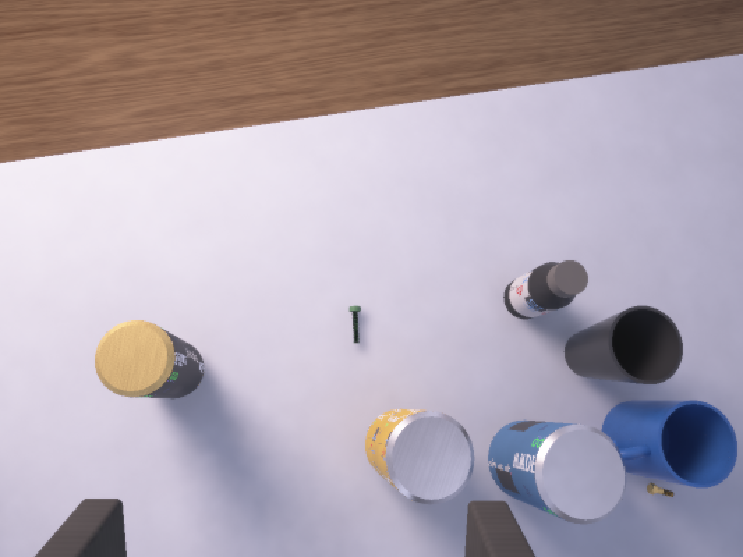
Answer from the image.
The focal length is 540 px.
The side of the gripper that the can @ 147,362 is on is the left.
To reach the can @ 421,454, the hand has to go right.
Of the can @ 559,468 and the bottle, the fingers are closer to the can.
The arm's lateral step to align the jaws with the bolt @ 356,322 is 23 millimetres to the right.
